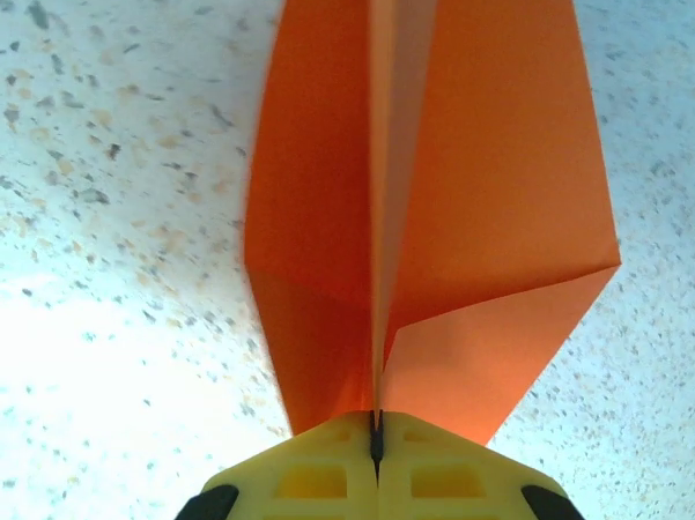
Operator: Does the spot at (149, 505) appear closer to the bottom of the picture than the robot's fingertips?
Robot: yes
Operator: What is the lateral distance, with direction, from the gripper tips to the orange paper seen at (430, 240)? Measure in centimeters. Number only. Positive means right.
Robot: 1.7
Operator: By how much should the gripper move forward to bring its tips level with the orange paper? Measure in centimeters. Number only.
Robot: 6.2
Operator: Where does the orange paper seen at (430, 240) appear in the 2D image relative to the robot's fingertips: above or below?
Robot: above
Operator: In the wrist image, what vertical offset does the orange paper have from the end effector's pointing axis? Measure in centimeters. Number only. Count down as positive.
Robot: -1.8
